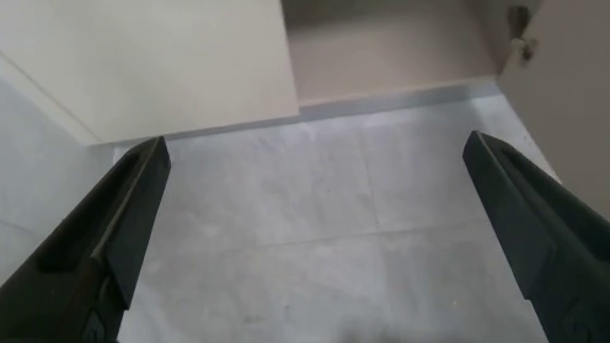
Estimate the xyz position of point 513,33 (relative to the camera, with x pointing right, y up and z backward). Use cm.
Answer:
(33.1, 21.9, -64.4)

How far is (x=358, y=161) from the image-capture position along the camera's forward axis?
80.1cm

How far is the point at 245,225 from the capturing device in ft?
2.520

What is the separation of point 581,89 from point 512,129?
266mm

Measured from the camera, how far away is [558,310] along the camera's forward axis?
0.281 feet

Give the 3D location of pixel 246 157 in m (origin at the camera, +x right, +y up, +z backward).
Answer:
(-0.120, 0.028, -0.818)

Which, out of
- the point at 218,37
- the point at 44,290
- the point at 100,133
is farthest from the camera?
the point at 100,133

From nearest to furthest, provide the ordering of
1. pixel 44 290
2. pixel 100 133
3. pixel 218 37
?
pixel 44 290 → pixel 218 37 → pixel 100 133

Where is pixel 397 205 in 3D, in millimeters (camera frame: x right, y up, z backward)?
(174, -64, -764)

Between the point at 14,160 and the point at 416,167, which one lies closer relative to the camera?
the point at 14,160

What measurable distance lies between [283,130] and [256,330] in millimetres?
388

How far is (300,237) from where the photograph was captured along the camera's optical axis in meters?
0.754

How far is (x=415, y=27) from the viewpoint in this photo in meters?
0.768

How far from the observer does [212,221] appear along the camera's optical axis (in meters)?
0.775

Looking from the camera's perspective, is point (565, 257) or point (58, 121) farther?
point (58, 121)

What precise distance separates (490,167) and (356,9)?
74.8cm

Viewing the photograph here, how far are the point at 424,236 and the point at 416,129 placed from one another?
21.8 cm

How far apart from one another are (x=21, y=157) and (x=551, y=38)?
79.9 centimetres

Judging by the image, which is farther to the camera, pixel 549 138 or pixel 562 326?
pixel 549 138

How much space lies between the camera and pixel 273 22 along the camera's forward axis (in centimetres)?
53.1

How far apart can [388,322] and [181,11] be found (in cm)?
57.9

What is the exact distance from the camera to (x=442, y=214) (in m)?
0.753

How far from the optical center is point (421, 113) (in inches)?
32.72
